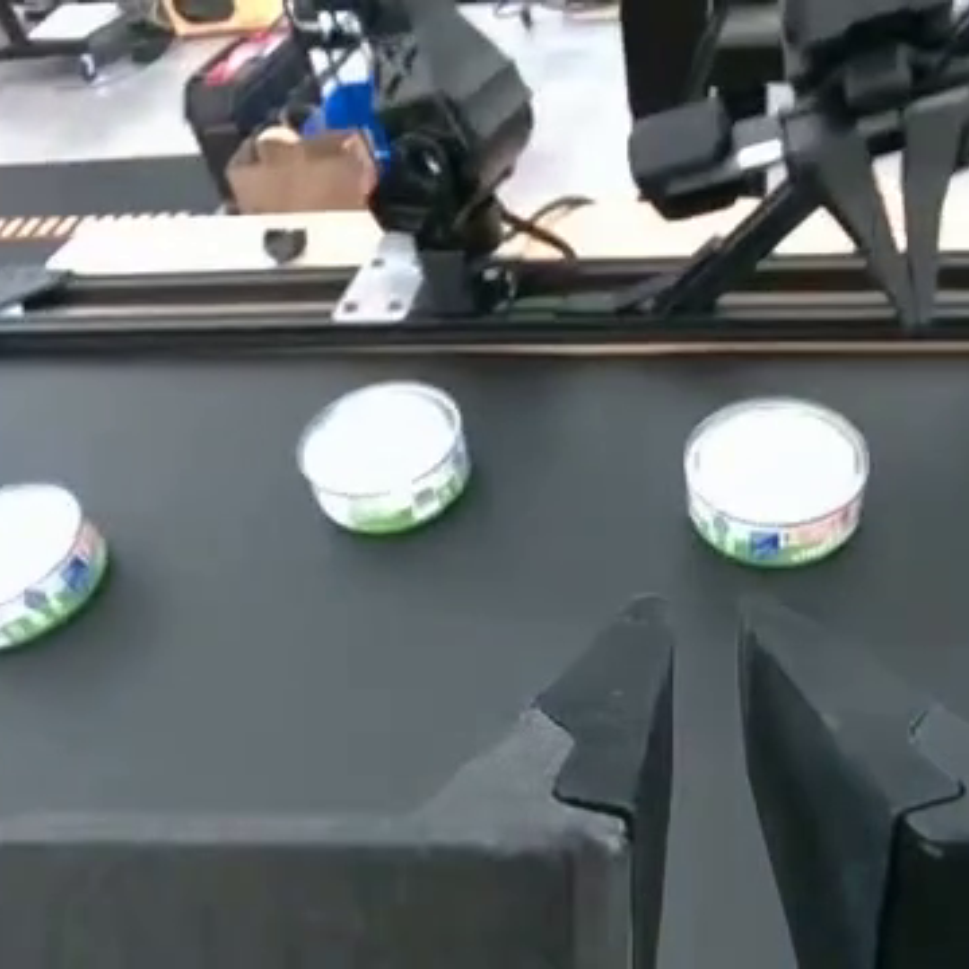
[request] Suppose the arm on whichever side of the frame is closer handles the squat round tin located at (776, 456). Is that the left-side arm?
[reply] no
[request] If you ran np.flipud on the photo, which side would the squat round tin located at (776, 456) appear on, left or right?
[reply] right
